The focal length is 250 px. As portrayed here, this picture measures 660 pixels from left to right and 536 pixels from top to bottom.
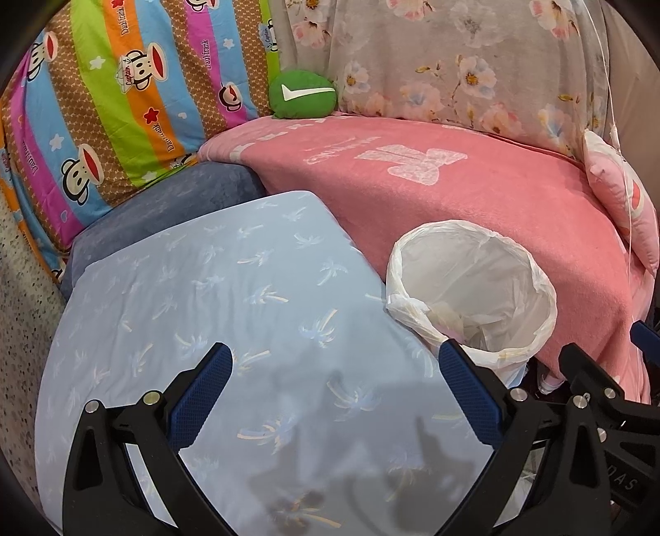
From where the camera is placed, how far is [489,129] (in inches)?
29.21

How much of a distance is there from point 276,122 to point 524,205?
1.088m

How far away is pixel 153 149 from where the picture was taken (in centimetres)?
72.8

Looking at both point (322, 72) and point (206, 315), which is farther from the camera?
point (322, 72)

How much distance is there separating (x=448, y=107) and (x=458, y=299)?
2.683 feet

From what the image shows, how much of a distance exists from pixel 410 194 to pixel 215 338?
0.388 m

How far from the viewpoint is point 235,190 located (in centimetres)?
75.8

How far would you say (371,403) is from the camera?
20.6cm

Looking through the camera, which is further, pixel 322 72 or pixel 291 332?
pixel 322 72

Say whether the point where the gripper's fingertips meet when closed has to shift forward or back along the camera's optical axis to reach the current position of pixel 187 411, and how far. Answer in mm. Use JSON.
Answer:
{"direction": "back", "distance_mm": 66}

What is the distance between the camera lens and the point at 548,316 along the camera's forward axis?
0.228 metres

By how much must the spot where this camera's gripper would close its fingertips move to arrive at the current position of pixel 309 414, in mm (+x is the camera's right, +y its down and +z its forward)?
(-24, 96, 72)

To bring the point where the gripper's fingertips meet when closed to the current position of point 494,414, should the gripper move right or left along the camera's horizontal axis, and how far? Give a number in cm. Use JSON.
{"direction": "right", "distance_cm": 5.0}

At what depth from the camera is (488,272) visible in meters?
0.383

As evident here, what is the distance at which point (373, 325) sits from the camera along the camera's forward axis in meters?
0.272

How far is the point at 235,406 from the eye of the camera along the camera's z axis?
0.682ft

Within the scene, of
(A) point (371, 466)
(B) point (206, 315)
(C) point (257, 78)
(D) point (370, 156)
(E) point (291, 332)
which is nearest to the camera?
(A) point (371, 466)

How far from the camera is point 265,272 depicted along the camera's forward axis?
352 mm

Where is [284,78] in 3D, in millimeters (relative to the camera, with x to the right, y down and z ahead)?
(-264, -976, 1010)

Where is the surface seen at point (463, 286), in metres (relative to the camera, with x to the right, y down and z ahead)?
(0.238, 0.032, 0.432)

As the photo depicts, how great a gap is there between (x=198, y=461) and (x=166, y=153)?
1074mm

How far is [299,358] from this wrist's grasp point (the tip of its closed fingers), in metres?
0.135

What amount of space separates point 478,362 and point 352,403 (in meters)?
0.128

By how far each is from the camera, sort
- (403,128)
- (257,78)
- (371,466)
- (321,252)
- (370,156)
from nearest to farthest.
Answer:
1. (371,466)
2. (321,252)
3. (370,156)
4. (403,128)
5. (257,78)

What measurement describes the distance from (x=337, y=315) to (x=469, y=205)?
29.2 centimetres

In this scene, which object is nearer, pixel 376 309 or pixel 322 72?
pixel 376 309

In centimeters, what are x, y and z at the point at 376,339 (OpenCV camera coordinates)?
(4.3, 7.3, 25.7)
